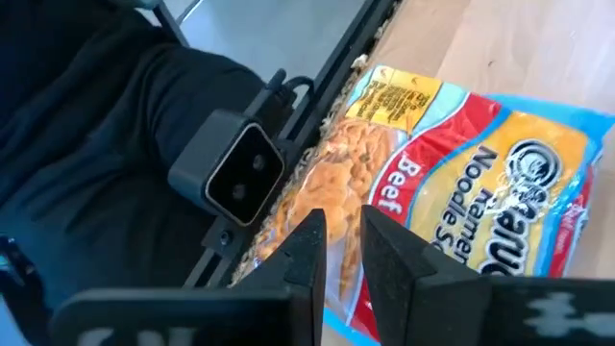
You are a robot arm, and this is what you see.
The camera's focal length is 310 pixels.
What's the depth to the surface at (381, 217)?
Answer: Around 94 mm.
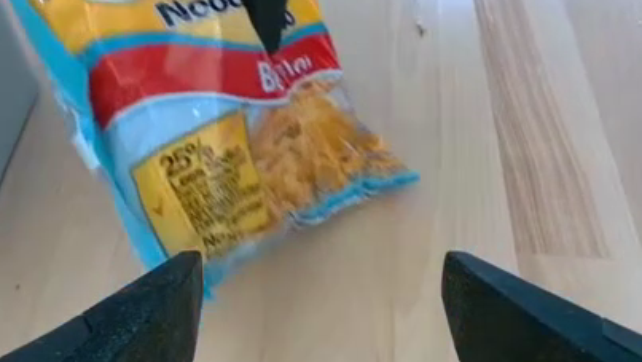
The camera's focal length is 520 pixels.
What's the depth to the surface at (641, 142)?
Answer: Around 238 mm.
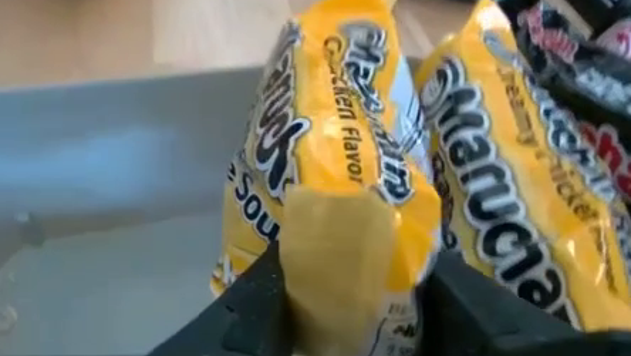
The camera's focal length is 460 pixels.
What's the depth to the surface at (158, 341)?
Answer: Around 173 mm.
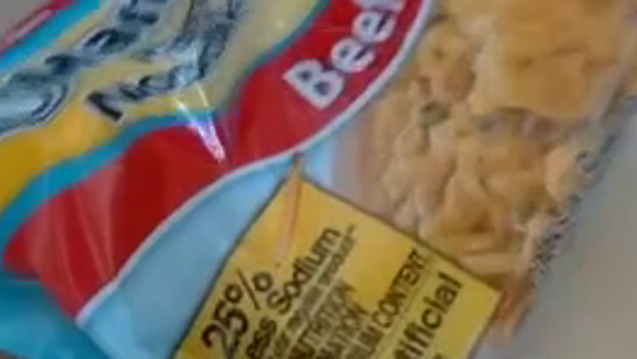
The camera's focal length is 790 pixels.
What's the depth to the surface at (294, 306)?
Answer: Around 107 mm.
